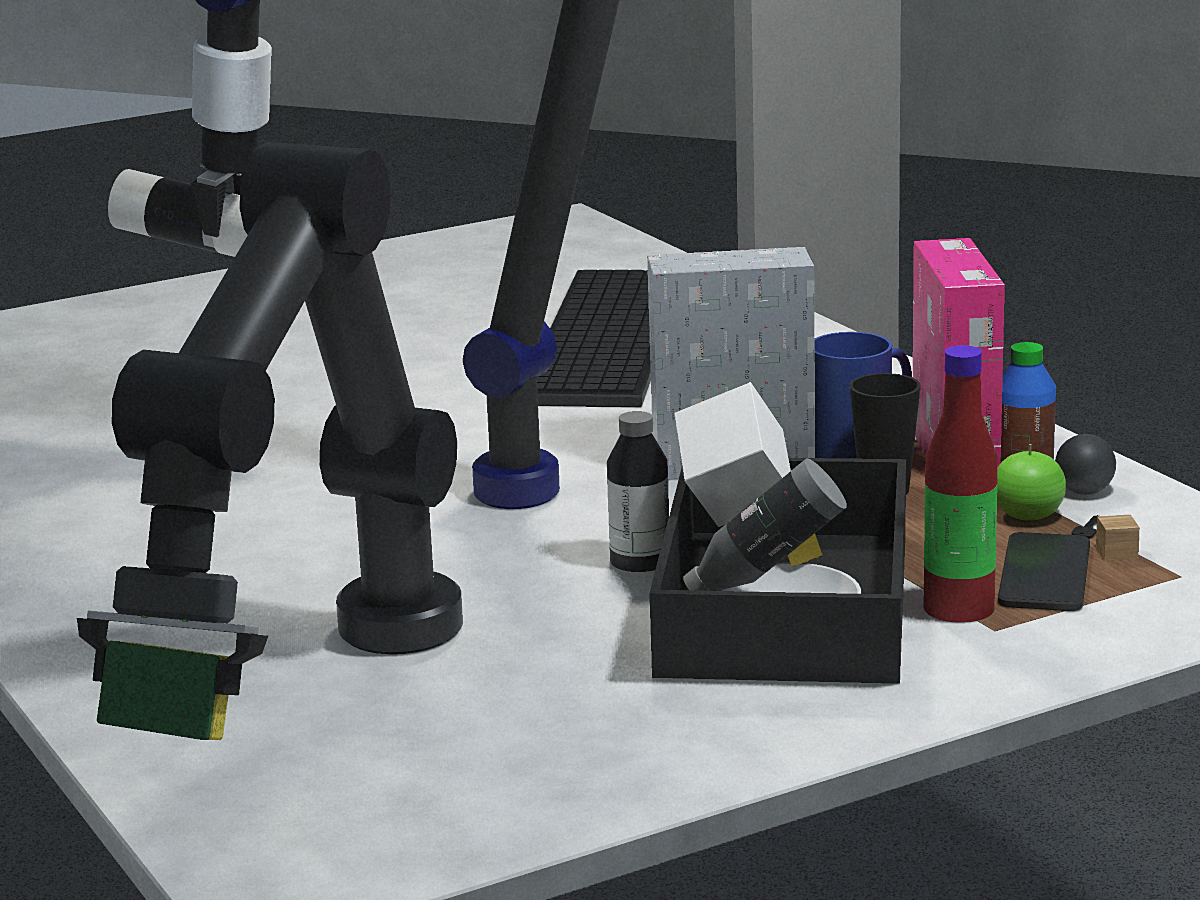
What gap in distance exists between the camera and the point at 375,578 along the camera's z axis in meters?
2.17

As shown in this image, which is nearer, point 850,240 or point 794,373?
point 794,373

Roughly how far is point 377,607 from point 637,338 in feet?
2.50

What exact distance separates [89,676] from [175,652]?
332 mm

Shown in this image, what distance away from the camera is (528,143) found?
6.26 m

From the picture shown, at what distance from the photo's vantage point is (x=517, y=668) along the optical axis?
2132 mm

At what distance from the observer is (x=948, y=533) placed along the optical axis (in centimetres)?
215.7

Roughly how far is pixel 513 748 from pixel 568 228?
1.42m

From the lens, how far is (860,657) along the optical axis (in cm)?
207.7

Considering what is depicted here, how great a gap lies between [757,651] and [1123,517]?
1.360 ft

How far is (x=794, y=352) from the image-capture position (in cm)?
246.7

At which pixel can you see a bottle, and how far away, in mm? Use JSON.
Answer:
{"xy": [960, 499], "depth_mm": 2143}

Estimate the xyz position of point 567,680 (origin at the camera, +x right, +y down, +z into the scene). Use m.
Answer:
(-0.026, 0.187, 2.109)

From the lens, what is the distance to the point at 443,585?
220.7cm

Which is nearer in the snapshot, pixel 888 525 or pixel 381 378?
pixel 381 378

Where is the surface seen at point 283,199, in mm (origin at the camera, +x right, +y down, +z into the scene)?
(-238, -188, 1948)

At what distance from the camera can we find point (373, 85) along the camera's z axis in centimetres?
657.8

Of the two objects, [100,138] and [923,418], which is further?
[100,138]
